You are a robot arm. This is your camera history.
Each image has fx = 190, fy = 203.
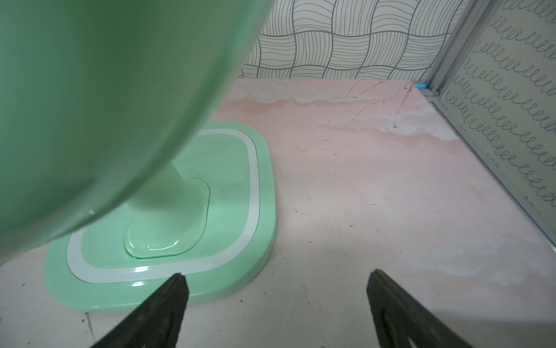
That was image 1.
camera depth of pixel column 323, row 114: 30.7 centimeters.
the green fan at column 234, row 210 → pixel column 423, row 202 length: 19.9 centimeters.
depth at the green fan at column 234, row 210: 17.6 centimeters.
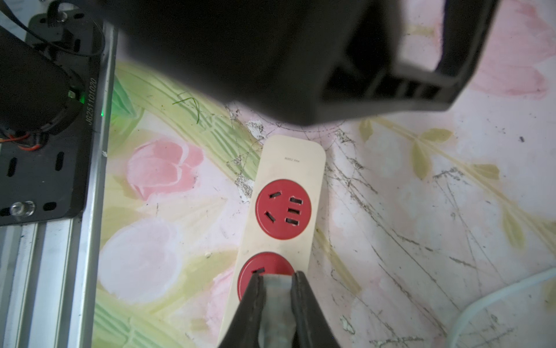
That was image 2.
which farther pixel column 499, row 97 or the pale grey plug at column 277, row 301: Pixel column 499, row 97.
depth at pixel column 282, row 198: 13.0 centimeters.
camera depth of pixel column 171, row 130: 17.9 centimeters.
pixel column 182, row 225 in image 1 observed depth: 15.7 centimeters.
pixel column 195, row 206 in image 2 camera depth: 16.2 centimeters.
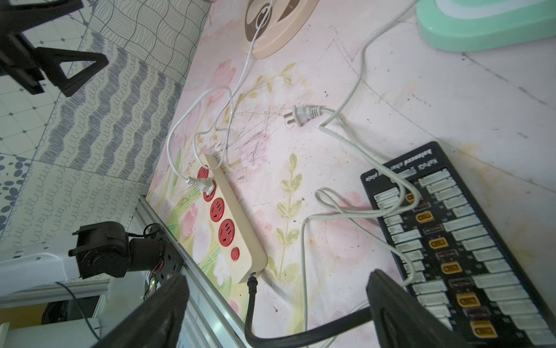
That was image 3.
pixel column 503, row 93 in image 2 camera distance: 17.2 centimeters.
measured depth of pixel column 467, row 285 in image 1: 15.9 centimeters.
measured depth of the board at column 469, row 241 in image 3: 13.7 centimeters.
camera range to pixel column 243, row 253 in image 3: 26.0 centimeters.
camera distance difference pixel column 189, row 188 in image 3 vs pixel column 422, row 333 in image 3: 40.3 centimeters.
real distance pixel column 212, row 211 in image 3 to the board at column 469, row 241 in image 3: 30.8 centimeters.
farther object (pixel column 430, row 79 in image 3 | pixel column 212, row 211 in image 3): Pixel column 212, row 211 in image 3.
